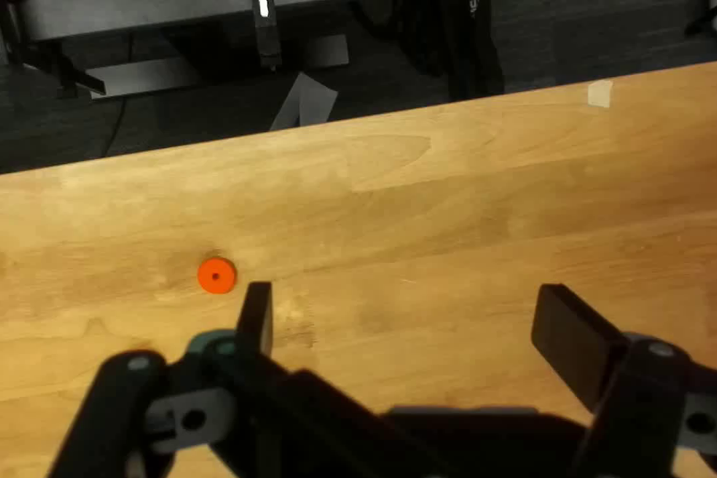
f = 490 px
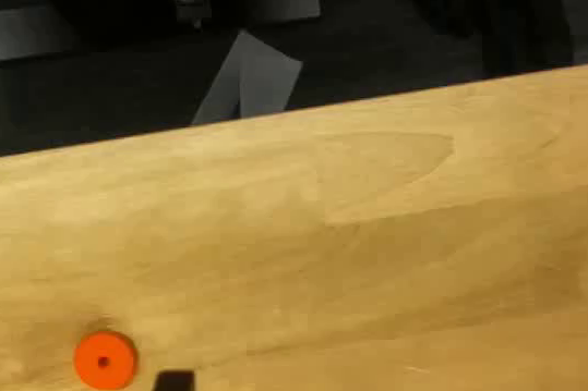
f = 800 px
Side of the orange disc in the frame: left.
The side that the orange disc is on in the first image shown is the left.
